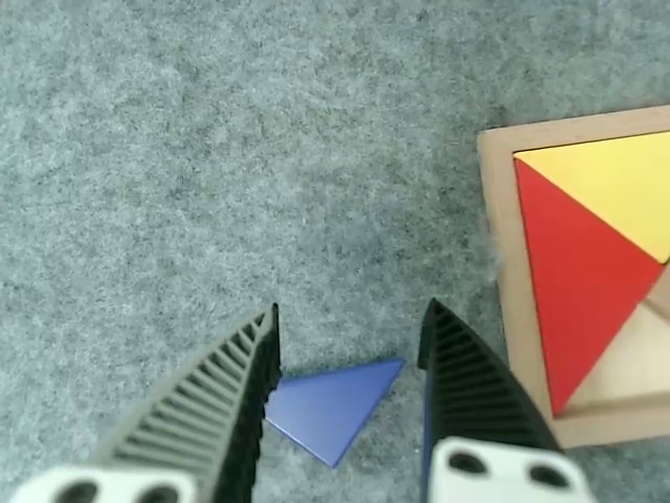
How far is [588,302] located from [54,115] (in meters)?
0.226

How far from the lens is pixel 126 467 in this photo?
0.073 m

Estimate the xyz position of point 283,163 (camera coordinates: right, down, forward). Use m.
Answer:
(-0.021, -0.036, 0.194)

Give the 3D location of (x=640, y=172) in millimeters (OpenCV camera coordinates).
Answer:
(116, -30, 181)

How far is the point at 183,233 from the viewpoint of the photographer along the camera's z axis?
0.193m

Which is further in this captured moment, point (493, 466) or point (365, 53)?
point (365, 53)

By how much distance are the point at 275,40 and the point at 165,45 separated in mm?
46

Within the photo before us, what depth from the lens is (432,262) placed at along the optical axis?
0.621ft

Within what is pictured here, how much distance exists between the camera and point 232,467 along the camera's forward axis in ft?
0.266

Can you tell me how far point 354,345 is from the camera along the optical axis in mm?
188

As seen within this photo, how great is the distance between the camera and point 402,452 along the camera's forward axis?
0.609 ft

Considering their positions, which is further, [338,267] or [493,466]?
[338,267]

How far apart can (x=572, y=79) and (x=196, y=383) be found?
18.5 centimetres

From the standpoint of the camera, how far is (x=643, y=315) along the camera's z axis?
0.182 meters

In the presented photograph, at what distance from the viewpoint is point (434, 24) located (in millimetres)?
196

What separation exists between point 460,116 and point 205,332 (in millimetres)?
135

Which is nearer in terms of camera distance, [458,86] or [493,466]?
[493,466]

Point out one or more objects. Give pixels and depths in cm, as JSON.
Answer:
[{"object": "tray", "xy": [514, 263], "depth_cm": 18.2}, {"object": "blue triangle", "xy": [335, 410], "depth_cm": 17.9}]
